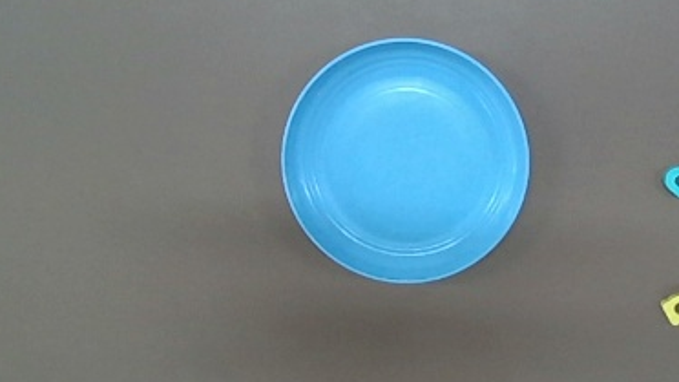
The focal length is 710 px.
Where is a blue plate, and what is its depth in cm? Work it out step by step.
Position in the image: (407, 161)
Endpoints: (283, 160), (528, 160)
Size in pixels = 528 - 283 = 245 px
Actual size ~ 19.5 cm
Depth = focal length * actual size / size in pixels = 710 * 19.5 / 245 = 56.5 cm
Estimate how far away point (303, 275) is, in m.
0.607
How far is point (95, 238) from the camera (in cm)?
60.0
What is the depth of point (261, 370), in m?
0.623
